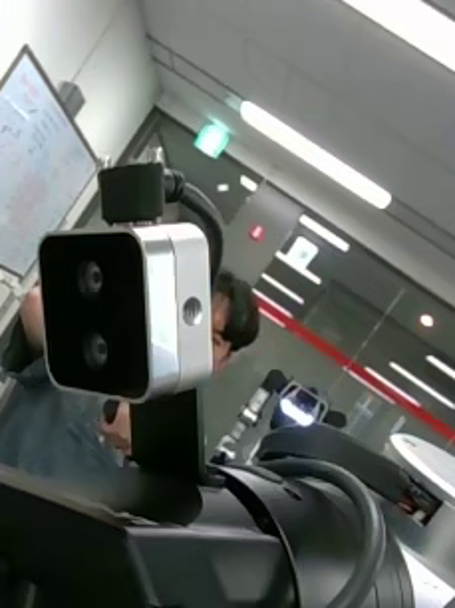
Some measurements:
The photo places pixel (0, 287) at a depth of 5.1 metres.
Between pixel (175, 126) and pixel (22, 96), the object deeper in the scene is pixel (175, 126).
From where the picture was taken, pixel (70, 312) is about 0.2 metres away.
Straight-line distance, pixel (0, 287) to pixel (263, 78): 2.1 metres.
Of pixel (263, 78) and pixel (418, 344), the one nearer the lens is pixel (263, 78).
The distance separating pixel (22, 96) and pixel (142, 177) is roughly 3.6 metres.
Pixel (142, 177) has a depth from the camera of 0.2 metres.
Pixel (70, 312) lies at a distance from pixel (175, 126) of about 6.2 metres.
